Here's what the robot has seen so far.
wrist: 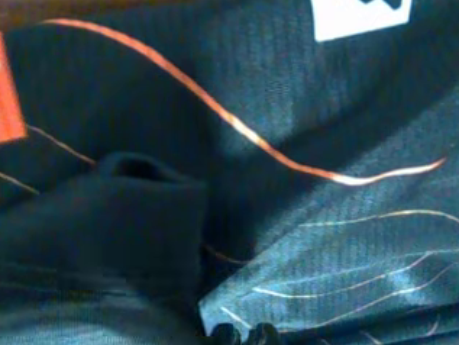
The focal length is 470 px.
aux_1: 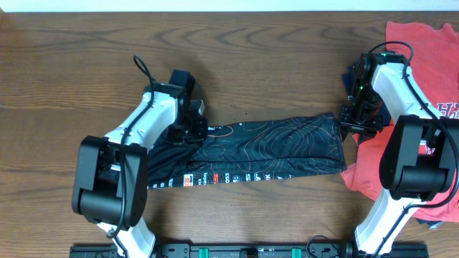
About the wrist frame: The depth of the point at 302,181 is 9.0 centimeters.
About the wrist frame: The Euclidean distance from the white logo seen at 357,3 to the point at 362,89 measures 1.5 centimeters.
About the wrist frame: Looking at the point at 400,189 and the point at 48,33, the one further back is the point at 400,189.
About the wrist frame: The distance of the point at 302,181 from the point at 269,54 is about 2.5 centimeters.
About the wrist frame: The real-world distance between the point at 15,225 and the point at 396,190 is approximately 7.4 centimeters.
